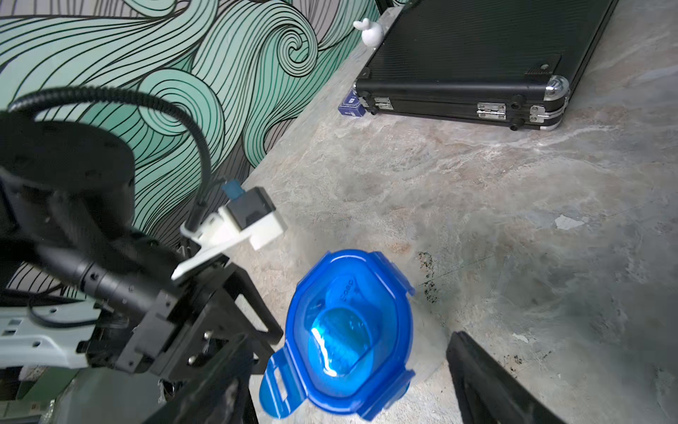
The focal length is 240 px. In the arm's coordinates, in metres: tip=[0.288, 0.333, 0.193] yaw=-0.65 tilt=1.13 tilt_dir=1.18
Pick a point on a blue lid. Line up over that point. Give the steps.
Blue lid: at (342, 357)
Going straight down, the gripper lands at: (391, 356)
Gap right in the image ≈ -0.028 m
Gap up in the image ≈ 0.000 m
Image right, in the arm's axes = (cos(yaw), sin(yaw)) = (cos(-0.65), sin(-0.65)) = (0.796, -0.605)
Image up, in the arm's axes = (-sin(yaw), cos(yaw)) = (0.605, 0.796)
Move = gap right × image right + gap up × image up = -0.028 × (0.796, -0.605) + 0.000 × (0.605, 0.796) = (-0.022, 0.017) m
New position = tip + move = (0.288, 0.333) + (-0.022, 0.017) = (0.266, 0.350) m
Length of the move = √((-0.022)² + 0.017²) = 0.028 m
Lined up to begin with (within 0.02 m)? 0.028 ≥ 0.02, so no
